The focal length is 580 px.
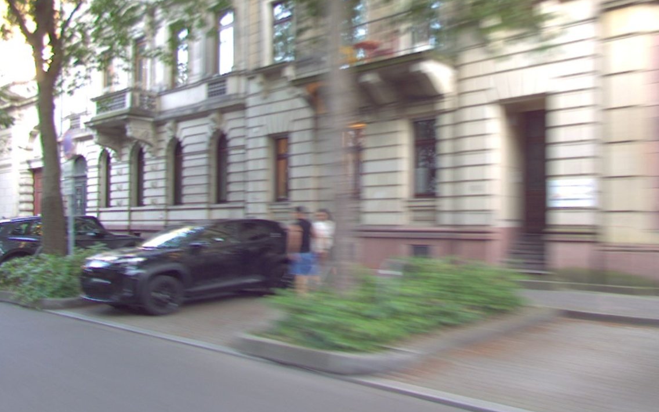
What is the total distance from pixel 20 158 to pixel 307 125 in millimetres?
20392

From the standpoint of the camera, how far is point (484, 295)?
767cm

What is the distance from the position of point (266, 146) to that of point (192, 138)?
3876 mm

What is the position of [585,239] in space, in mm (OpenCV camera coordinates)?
(4670, 605, 10137)

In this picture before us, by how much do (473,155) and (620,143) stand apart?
3002mm

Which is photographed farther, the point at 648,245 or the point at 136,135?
the point at 136,135

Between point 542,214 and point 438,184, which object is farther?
point 438,184

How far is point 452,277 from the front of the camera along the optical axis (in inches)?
306

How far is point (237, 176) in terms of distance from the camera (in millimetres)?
17857

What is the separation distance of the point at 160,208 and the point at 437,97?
39.0ft

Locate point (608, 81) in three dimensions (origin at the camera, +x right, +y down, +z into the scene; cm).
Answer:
(501, -218, 998)

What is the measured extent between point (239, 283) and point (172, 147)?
439 inches

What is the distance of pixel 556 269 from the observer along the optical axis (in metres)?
10.6

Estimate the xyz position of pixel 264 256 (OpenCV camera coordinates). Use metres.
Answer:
(-1.21, 0.95, 11.31)

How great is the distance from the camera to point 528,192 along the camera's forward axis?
40.4ft

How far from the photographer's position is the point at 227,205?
18.3 m

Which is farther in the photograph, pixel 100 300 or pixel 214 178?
pixel 214 178

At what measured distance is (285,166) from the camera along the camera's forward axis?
17.5m

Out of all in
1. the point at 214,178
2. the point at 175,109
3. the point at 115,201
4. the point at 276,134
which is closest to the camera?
the point at 276,134

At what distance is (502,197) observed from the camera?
11823mm

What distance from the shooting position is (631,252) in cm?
955

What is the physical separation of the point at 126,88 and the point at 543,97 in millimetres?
16764

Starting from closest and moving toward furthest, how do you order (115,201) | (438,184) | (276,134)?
(438,184) → (276,134) → (115,201)
